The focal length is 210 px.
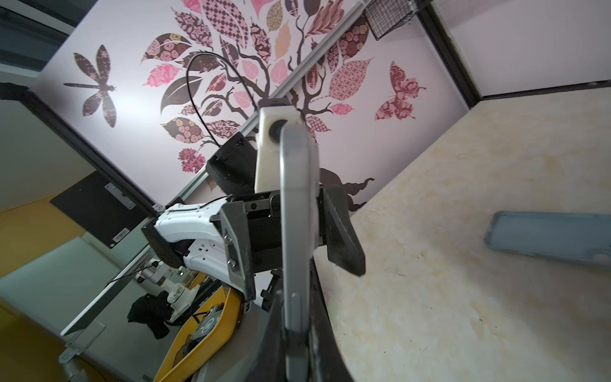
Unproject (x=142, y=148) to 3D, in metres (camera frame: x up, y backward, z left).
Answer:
(0.105, -0.679, 0.494)

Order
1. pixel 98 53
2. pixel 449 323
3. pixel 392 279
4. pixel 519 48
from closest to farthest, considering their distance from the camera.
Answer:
pixel 449 323
pixel 392 279
pixel 519 48
pixel 98 53

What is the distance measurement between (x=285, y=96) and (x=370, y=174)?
0.389 metres

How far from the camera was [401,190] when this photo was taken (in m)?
0.635

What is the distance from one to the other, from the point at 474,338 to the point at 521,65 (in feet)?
2.080

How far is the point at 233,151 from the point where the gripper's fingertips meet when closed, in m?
0.204

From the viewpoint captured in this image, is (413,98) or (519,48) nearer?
(519,48)

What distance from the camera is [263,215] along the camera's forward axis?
204 millimetres

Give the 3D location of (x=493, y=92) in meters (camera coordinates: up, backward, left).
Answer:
(0.262, -0.656, -0.602)

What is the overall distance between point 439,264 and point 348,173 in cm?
42.0

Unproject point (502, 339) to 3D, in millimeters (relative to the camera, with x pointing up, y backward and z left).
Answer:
(-185, -272, -260)

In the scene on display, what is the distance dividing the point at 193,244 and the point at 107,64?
0.574 m

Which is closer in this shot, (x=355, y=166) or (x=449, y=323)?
(x=449, y=323)

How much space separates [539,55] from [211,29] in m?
0.841

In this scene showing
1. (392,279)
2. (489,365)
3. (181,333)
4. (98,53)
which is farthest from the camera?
(181,333)

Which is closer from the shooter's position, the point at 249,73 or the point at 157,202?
the point at 249,73

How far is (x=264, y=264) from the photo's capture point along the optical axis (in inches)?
8.17

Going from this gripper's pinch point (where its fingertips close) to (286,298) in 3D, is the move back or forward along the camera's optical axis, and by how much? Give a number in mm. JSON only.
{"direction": "back", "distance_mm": 28}

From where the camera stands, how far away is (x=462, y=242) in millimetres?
395

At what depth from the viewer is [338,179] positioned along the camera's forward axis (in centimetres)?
77.1

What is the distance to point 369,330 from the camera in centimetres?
40.3

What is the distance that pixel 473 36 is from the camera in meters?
0.598

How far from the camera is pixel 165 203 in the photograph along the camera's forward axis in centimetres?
72.7

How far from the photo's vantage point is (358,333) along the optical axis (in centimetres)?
41.5

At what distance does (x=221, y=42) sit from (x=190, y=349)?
944 mm

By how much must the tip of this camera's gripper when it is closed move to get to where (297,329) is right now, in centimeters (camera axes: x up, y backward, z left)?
(0.6, 2.6, 0.1)

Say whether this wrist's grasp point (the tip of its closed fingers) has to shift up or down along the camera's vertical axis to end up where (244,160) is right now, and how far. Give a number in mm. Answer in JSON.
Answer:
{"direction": "up", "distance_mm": 78}
